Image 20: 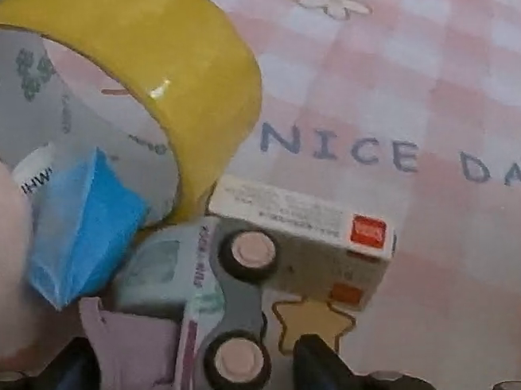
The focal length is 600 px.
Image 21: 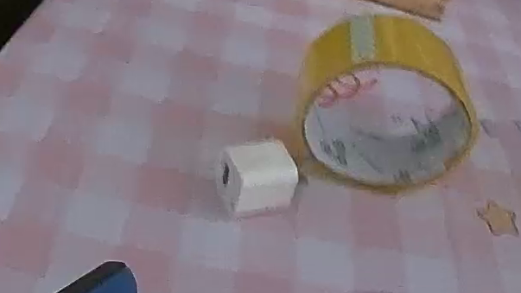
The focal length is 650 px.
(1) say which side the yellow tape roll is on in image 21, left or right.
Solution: right
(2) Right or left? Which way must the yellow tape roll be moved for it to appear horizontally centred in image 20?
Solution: right
